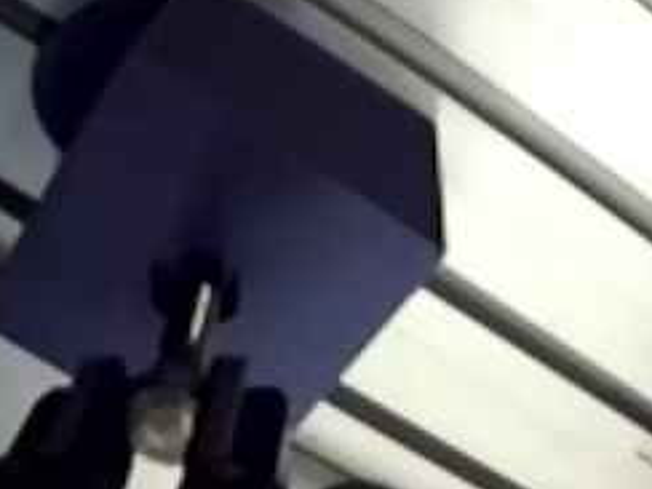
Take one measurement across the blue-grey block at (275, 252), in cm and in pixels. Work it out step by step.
Real size: about 7.3 cm
Edge pixels: (74, 140), (389, 315)
Apparent size = sqrt((389 - 74)^2 + (315 - 140)^2) = 360 px
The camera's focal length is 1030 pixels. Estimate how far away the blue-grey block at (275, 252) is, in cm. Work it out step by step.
Depth = focal length * real size / apparent size = 1030 * 7.3 / 360 = 20.9 cm
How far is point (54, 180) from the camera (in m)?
0.198
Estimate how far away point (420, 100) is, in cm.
26.0
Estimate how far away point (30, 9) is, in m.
0.257
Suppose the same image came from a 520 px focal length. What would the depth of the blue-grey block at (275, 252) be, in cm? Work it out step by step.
Depth = focal length * real size / apparent size = 520 * 7.3 / 360 = 10.5 cm
